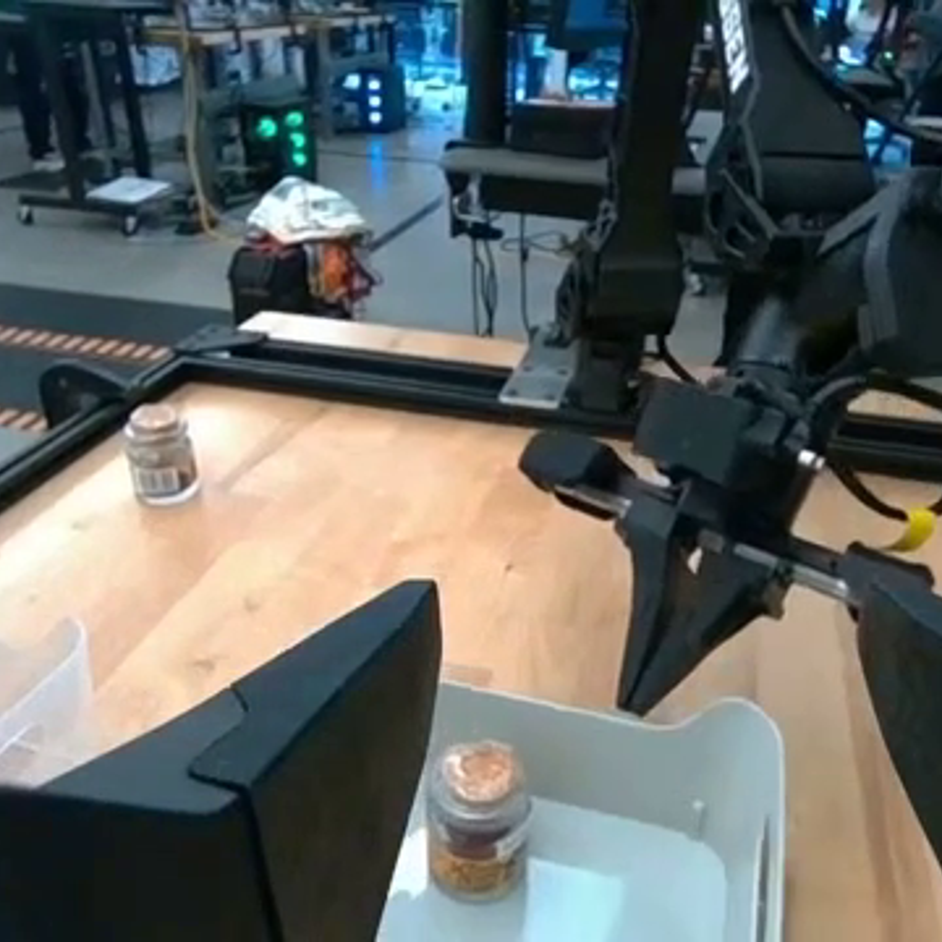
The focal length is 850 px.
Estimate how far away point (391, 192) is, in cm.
453.8
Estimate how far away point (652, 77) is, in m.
0.551
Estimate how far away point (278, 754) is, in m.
0.063
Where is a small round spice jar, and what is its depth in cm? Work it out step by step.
Pixel: (477, 775)
Edge pixels: (427, 821), (527, 821)
Apparent size = 527 − 427 = 100 px
Real size ≈ 3.8 cm
Distance from the camera = focal length × real size ÷ apparent size = 850 × 3.8 ÷ 100 = 32.3 cm
